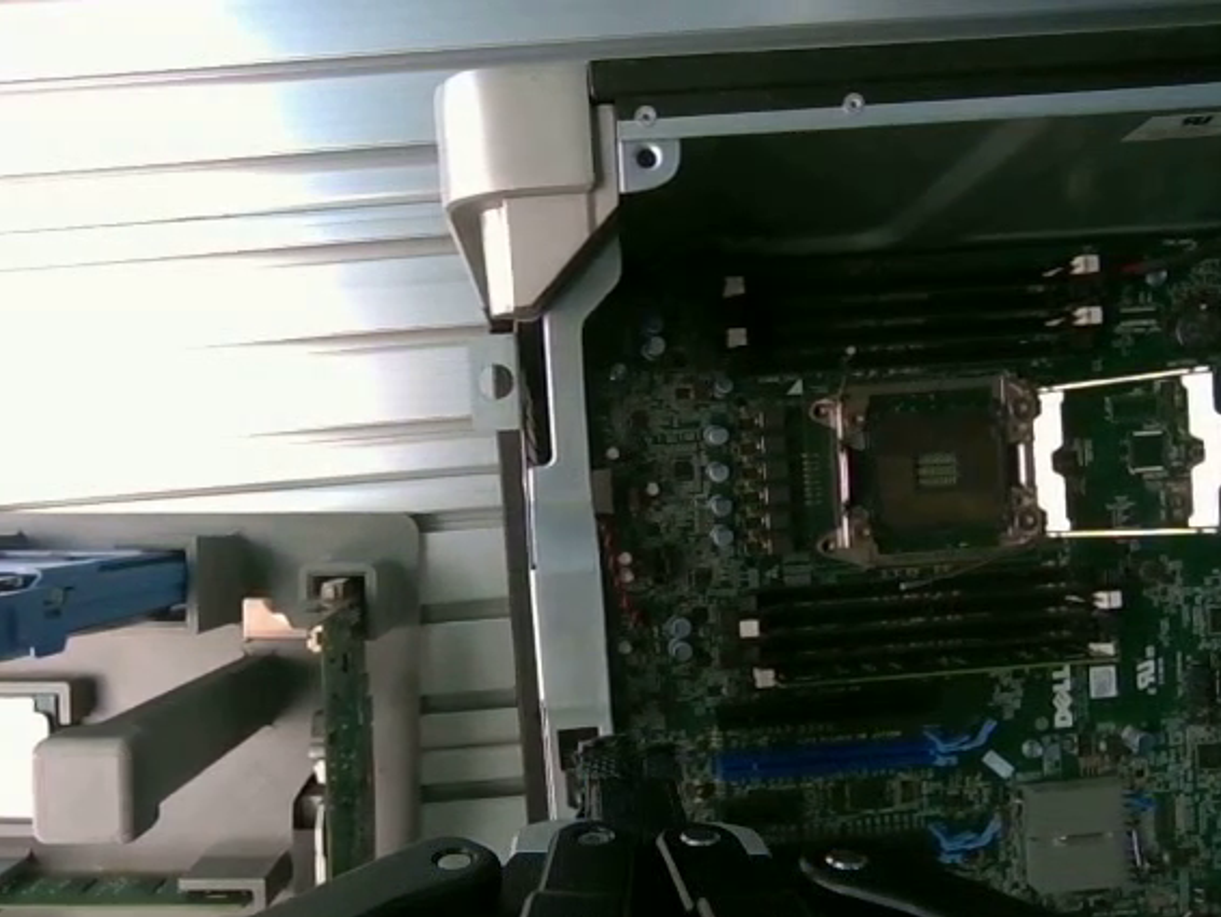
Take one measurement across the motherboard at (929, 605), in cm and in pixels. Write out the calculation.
Real span ≈ 24.8 cm
Opposite edges: (928, 257), (931, 850)
Span in pixels = √((931 − 928)² + (850 − 257)²) = 593 px
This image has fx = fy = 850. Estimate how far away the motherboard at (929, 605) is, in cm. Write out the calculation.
Distance from the camera = focal length × real span / span in pixels = 850 × 24.8 / 593 = 35.5 cm
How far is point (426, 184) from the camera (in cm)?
36.4
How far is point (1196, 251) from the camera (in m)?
0.34
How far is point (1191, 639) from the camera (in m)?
0.36
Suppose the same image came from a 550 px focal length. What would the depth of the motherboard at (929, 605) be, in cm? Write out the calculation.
Distance from the camera = focal length × real span / span in pixels = 550 × 24.8 / 593 = 23.0 cm
